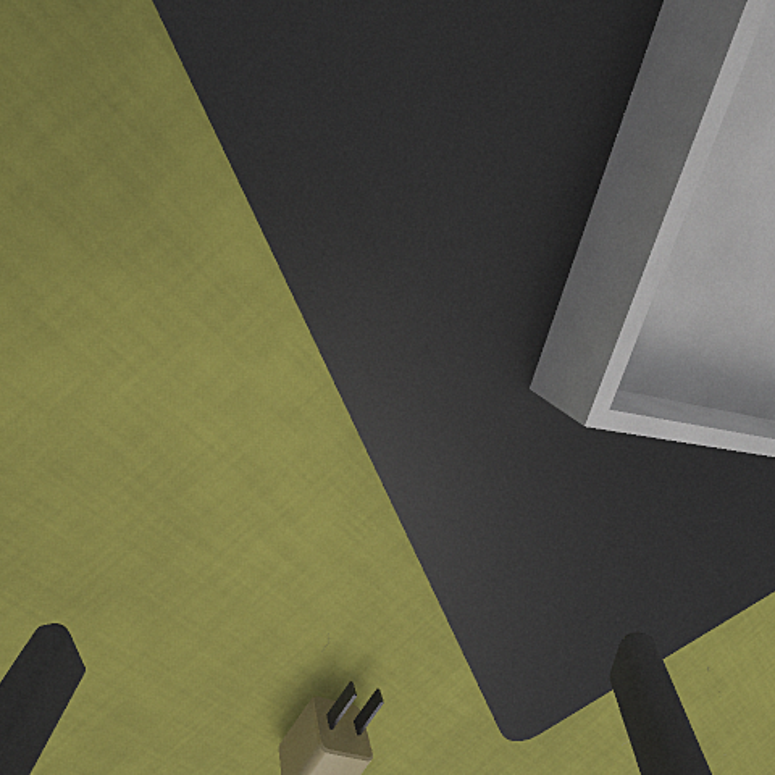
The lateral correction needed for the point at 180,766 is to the left.
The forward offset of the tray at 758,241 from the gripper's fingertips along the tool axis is 14 centimetres.
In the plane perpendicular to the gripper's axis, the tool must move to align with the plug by 2 centimetres to the left and 12 centimetres down.
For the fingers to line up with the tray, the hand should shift 14 centimetres to the right.
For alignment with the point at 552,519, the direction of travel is right.
